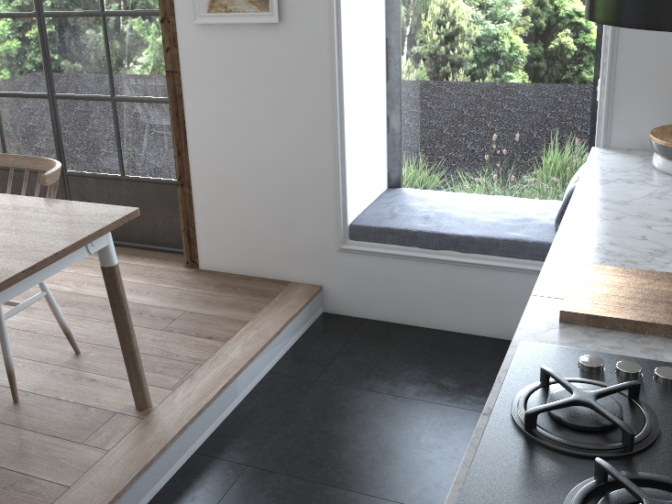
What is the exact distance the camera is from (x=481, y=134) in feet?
13.0

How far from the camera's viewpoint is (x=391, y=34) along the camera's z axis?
155 inches

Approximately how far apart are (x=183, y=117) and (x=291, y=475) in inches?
72.8

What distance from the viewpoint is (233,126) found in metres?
3.76

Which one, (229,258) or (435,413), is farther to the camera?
(229,258)

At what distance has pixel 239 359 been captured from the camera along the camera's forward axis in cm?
325

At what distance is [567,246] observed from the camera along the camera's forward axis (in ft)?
7.36

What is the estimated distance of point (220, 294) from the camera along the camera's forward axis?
3831 mm

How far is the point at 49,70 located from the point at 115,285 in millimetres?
2001

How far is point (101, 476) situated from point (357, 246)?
63.7 inches

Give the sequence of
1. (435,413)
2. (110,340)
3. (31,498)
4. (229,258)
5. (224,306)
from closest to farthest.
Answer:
(31,498) < (435,413) < (110,340) < (224,306) < (229,258)

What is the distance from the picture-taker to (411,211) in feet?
12.5

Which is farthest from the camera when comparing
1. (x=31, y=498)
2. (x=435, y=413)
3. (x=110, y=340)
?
(x=110, y=340)

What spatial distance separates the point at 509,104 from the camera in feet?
12.6

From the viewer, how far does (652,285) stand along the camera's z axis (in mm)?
1926

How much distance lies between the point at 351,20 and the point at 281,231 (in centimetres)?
103

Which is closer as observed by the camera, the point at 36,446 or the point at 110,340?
the point at 36,446

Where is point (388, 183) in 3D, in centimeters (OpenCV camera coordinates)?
(27, -36, 421)

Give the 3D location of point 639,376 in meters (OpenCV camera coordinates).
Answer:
(0.58, 0.24, 1.59)

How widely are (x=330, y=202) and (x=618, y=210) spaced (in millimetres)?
1499

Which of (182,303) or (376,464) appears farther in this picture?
(182,303)

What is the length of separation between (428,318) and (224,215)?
1.11m

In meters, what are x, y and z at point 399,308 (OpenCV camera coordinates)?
(0.29, 0.26, 3.78)
